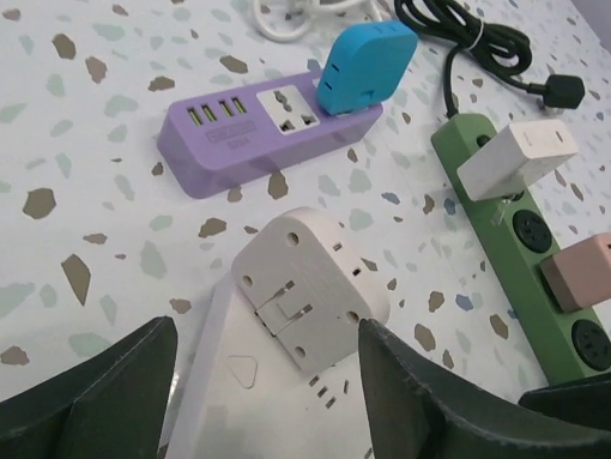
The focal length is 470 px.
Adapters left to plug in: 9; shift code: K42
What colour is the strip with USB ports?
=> Purple
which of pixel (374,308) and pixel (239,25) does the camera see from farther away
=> Pixel (239,25)
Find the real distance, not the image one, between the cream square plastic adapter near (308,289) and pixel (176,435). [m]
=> About 0.079 m
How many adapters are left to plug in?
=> There are 9 adapters left to plug in.
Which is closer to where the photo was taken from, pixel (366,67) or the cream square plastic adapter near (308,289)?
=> The cream square plastic adapter near (308,289)
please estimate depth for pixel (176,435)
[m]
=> About 0.180 m
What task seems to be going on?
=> The gripper seems to be handling a plug adapter, probably to plug it into a power strip.
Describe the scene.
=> Two power strips, one purple and one green, lie on a pale speckled surface with block-shaped adapters on them. A white adapter with prongs sits between two dark gripper fingers, above a pale flat-topped object. Cables are visible near the top of the view.
